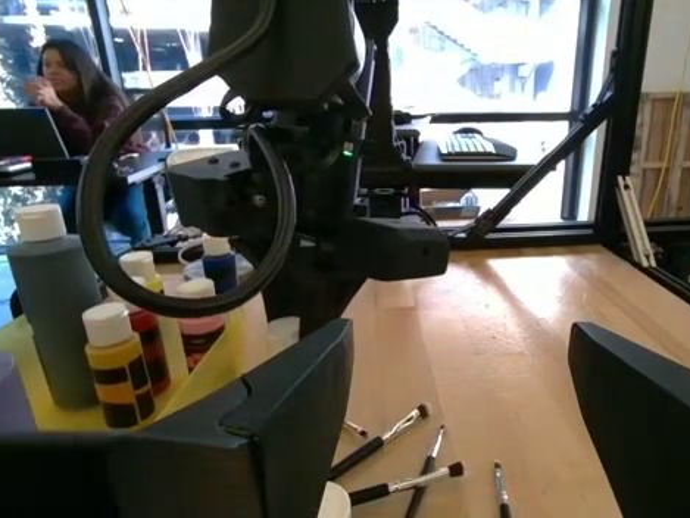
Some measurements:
If this photo were printed on clear film and viewed from the back, would the silver ferrule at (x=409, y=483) be on the left or right of the grey bottle at (x=53, y=275)?
Answer:
Left
A point one quarter of the way from the silver ferrule toward the grey bottle at (x=53, y=275) lies on which side of the silver ferrule, right or left?
Answer:
Left
If the items were numbered upward starting from the bottom of the picture, which of the grey bottle at (x=53, y=275) or the silver ferrule gets the smaller number?
Answer:
The silver ferrule
